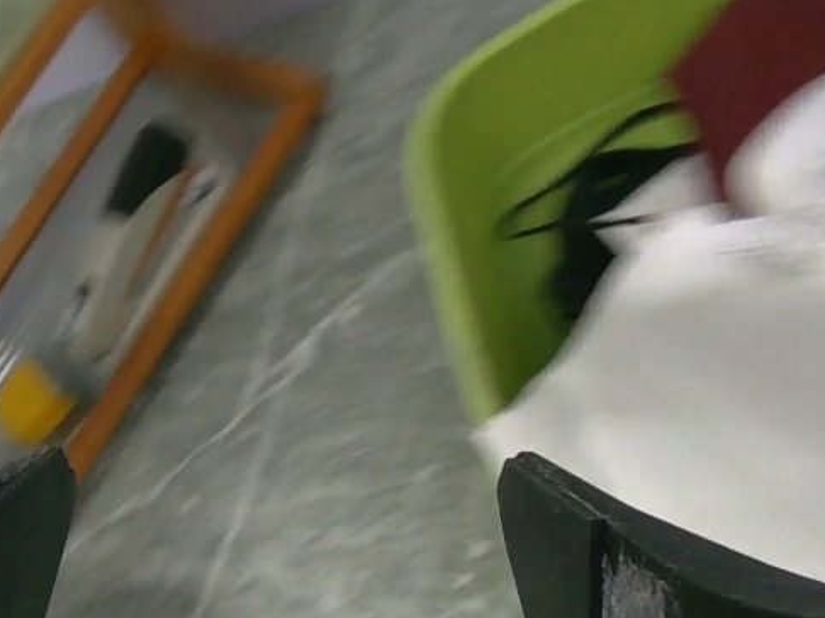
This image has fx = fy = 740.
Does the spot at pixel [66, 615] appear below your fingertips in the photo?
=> yes
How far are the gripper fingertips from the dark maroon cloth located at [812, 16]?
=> approximately 28.4 cm
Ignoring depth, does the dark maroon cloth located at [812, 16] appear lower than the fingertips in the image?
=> no
